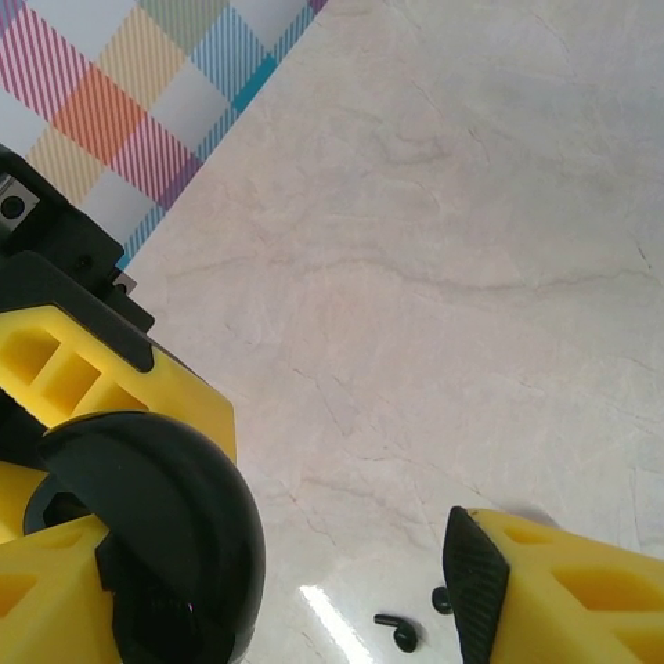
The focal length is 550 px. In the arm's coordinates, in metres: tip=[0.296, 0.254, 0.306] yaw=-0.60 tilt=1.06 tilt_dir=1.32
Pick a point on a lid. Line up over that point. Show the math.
Lid: at (173, 519)
Spot straight below the gripper: (292, 538)
Offset right in the image ~ -0.008 m
Offset up in the image ~ 0.001 m
Image right, in the arm's axes = (cos(yaw), sin(yaw)) = (cos(-0.60), sin(-0.60)) = (0.825, -0.565)
Image up, in the arm's axes = (-sin(yaw), cos(yaw)) = (0.565, 0.825)
Move = offset right * image right + offset up * image up = -0.008 * (0.825, -0.565) + 0.001 * (0.565, 0.825) = (-0.006, 0.005) m
New position = tip + move = (0.296, 0.254) + (-0.006, 0.005) = (0.290, 0.259) m
Length of the move = sqrt((-0.006)**2 + 0.005**2) = 0.008 m
Lined up before moving (within 0.02 m)? 0.008 < 0.02, so yes
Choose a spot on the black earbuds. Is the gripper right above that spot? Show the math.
Black earbuds: at (404, 634)
Spot straight below the gripper: (292, 538)
Offset right in the image ~ -0.098 m (measured parallel to the ground, though from here the point appears right of the landing spot)
Offset up in the image ~ -0.016 m
Image right, in the arm's axes = (cos(yaw), sin(yaw)) = (cos(-0.60), sin(-0.60)) = (0.825, -0.565)
Image up, in the arm's axes = (-sin(yaw), cos(yaw)) = (0.565, 0.825)
Move = offset right * image right + offset up * image up = -0.098 * (0.825, -0.565) + (-0.016) * (0.565, 0.825) = (-0.090, 0.042) m
New position = tip + move = (0.296, 0.254) + (-0.090, 0.042) = (0.206, 0.296) m
Length of the move = sqrt((-0.090)**2 + 0.042**2) = 0.099 m
Lined up (within 0.02 m)? 0.099 >= 0.02, so no
